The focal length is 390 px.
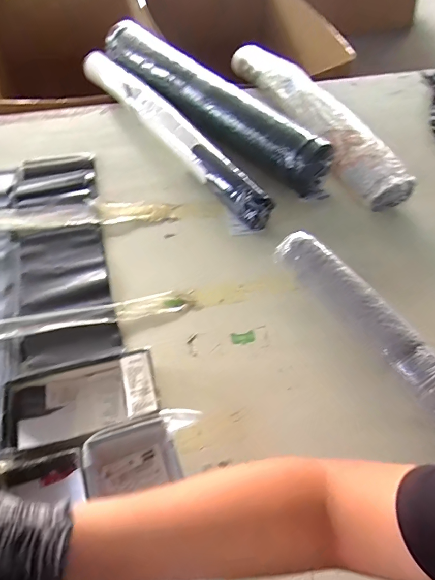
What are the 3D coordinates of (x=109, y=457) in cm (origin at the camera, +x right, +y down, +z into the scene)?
(-15.2, 23.6, 54.5)

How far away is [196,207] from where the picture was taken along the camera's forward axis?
2.955ft

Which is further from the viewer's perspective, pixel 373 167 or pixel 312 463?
pixel 373 167

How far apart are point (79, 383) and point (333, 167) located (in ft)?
2.490

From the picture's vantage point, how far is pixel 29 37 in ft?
4.820

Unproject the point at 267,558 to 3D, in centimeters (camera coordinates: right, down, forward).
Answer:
(4.0, 21.8, 31.4)

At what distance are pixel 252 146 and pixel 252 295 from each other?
15.55 inches

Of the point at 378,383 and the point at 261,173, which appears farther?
the point at 261,173

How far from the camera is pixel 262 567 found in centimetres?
31.4

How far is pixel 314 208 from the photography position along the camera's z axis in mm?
923

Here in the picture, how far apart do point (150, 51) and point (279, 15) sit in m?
1.175

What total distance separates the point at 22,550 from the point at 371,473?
0.270 meters

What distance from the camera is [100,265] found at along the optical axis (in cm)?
76.5

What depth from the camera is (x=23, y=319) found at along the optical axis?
66.8cm

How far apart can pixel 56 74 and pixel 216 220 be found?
1.182 m

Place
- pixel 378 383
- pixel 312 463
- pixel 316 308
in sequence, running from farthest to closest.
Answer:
1. pixel 316 308
2. pixel 378 383
3. pixel 312 463

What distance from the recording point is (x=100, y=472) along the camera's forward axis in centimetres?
53.7

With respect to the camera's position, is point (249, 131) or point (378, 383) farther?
point (249, 131)

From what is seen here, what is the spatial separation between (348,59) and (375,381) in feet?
4.592

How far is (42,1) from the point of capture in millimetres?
1423

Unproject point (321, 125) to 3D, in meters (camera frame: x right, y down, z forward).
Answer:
(0.263, -0.416, 0.980)

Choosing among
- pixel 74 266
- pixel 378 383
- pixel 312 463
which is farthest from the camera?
pixel 74 266

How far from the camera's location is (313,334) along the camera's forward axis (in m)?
0.664
